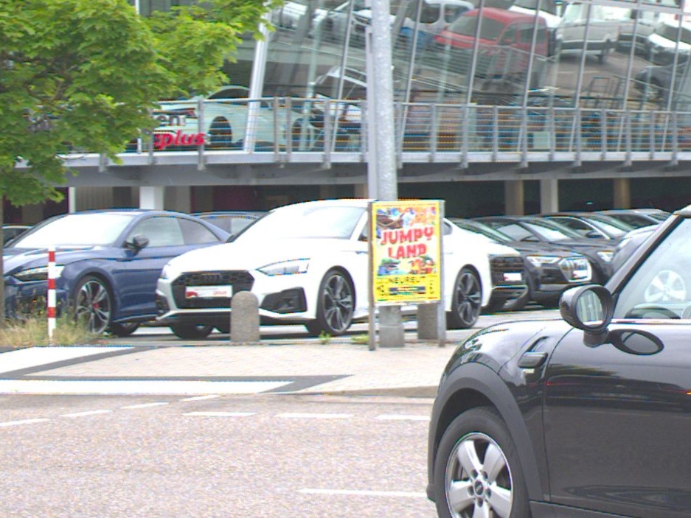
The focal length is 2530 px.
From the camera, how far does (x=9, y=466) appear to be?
13827 millimetres

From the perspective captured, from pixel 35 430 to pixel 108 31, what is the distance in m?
6.49

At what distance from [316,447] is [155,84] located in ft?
26.7

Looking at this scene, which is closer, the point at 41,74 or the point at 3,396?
the point at 3,396

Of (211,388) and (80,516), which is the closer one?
(80,516)

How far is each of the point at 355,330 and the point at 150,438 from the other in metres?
9.32

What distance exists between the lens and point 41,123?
22485 mm

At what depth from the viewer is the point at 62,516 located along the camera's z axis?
37.5ft

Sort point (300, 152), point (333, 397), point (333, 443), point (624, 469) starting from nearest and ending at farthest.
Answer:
point (624, 469), point (333, 443), point (333, 397), point (300, 152)

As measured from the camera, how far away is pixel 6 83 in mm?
24301

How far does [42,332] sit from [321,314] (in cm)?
283

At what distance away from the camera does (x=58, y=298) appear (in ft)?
78.5

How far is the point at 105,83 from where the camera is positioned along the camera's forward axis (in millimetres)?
22200

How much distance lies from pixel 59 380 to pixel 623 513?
1166 centimetres

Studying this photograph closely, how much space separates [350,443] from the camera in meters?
14.9

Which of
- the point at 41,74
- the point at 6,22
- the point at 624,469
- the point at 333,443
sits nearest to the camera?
the point at 624,469

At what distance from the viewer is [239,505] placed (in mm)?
11828

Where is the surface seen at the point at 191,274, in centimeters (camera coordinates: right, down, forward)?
(-153, 15, 2514)

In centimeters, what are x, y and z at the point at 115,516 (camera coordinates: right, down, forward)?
(-104, 115, 1146)

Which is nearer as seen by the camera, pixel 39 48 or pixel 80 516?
pixel 80 516

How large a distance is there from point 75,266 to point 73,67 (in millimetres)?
1864

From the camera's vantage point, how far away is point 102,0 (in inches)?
872

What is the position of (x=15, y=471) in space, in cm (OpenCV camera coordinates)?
(-175, 112, 1346)
